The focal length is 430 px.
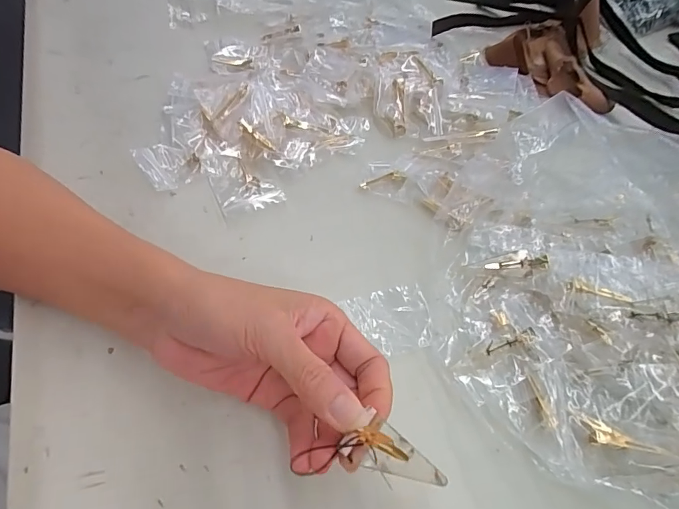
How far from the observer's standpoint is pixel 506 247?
1.069ft

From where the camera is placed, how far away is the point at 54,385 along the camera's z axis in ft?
0.863

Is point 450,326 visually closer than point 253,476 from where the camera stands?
No

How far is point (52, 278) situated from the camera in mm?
262

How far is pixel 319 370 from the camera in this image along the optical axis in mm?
200

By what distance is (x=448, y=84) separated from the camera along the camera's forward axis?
420mm

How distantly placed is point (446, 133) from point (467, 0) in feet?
0.929

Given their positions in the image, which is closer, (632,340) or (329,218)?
(632,340)

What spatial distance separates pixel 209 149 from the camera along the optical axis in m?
0.371

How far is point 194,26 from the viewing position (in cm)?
47.4

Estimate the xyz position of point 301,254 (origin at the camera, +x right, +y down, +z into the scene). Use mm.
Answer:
(-29, 0, 329)

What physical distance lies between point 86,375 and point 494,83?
42.3 centimetres

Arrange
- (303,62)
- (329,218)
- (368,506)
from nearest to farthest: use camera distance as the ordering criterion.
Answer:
(368,506), (329,218), (303,62)

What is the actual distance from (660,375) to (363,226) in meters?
0.221

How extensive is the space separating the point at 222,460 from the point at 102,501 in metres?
0.064

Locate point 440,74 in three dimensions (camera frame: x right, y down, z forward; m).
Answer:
(0.099, -0.178, 0.426)

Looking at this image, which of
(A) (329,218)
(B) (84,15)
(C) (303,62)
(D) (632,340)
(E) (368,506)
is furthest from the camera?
(B) (84,15)

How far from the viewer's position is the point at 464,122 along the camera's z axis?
1.337 ft

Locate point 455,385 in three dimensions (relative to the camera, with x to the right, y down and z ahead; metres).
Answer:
(0.075, 0.085, 0.280)

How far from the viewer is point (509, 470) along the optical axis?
263 millimetres

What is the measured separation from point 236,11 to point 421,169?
296 millimetres

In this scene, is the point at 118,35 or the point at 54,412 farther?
the point at 118,35

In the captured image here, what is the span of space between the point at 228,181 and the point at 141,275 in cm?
14.3
